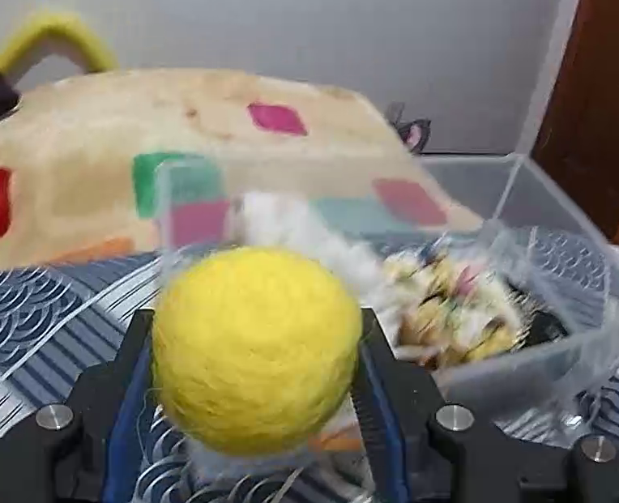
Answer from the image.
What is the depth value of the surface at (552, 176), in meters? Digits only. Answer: 2.176
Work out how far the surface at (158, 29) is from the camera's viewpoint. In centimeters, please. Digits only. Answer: 136.4
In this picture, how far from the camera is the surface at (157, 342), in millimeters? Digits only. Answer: 103
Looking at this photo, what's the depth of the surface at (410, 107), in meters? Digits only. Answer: 1.942
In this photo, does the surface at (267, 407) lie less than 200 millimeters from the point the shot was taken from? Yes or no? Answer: yes
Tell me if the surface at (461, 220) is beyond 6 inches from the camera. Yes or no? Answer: yes
